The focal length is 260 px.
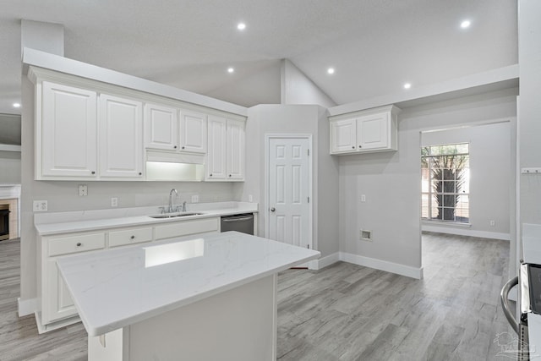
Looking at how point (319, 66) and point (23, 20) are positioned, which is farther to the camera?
point (319, 66)

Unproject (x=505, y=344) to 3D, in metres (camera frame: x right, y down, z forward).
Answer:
(1.95, 1.36, 2.17)

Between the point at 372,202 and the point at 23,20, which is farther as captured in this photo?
the point at 372,202

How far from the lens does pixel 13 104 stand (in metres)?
5.11

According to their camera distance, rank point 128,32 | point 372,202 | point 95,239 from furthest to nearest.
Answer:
point 372,202, point 128,32, point 95,239

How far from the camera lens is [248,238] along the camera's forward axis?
2012 mm

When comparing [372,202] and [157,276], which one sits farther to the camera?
[372,202]

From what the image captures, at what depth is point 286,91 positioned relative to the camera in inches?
192

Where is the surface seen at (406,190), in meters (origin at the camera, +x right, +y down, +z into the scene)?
(2.03, 0.15, 3.89)

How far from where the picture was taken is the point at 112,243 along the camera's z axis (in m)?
2.70

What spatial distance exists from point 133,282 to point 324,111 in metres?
3.85

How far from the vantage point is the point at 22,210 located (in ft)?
8.73

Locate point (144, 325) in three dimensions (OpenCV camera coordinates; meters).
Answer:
(-0.52, 0.60, 1.08)

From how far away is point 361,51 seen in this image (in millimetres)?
4586

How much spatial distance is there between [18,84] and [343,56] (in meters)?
5.50

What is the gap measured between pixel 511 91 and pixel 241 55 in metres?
3.65

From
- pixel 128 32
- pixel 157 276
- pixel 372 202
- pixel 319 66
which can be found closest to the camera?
pixel 157 276

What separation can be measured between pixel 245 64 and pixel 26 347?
4.54 m

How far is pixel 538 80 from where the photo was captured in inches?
92.5

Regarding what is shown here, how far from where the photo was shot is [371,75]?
16.9 ft

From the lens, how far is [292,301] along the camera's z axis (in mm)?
2990

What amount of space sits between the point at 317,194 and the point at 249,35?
2.52 meters

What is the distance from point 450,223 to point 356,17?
5924mm
